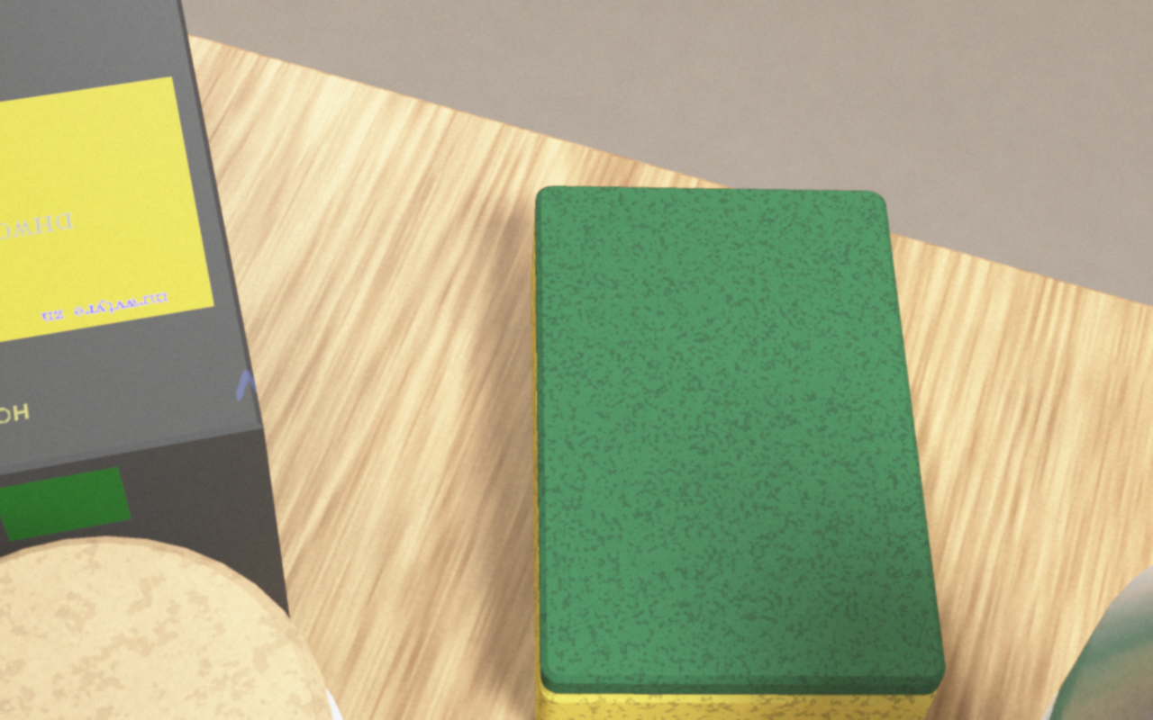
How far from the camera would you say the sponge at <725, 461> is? 13.7 inches
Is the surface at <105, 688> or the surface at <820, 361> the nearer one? The surface at <105, 688>
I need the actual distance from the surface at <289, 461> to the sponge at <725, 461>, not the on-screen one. 3.2 inches
